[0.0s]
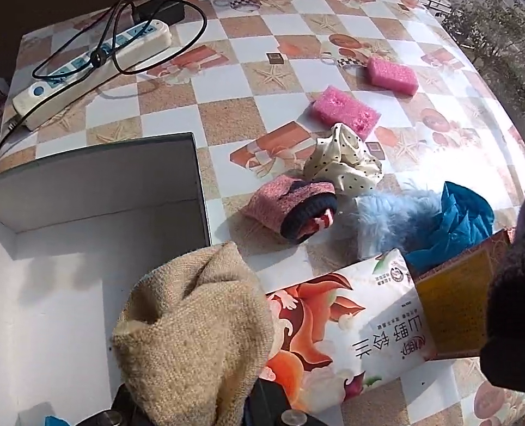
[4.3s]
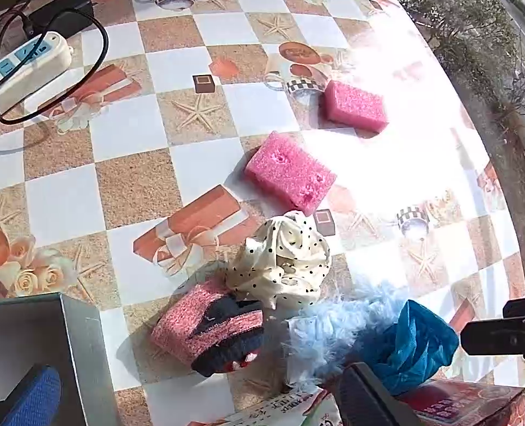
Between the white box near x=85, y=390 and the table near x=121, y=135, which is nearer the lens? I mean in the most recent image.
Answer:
The white box
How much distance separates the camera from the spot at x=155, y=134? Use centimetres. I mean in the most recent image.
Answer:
Roughly 28.5 centimeters
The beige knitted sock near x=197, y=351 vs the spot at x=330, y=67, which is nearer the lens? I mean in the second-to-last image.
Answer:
The beige knitted sock near x=197, y=351
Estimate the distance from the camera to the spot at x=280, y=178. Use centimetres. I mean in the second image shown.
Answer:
Roughly 28.3 centimeters
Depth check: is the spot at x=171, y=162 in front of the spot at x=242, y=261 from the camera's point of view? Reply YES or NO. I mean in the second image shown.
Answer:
NO
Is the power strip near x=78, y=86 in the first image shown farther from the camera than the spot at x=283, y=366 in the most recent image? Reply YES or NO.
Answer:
YES
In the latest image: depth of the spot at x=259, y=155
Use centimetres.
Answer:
Roughly 28.6 centimeters
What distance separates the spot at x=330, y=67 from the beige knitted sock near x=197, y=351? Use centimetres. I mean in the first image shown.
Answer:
Roughly 43.7 centimeters
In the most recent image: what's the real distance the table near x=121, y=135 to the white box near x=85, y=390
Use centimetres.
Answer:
Roughly 21.8 centimeters
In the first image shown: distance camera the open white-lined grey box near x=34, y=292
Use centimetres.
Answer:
Roughly 25.6 centimeters
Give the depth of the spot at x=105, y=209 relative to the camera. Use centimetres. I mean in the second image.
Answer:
Roughly 25.3 centimeters
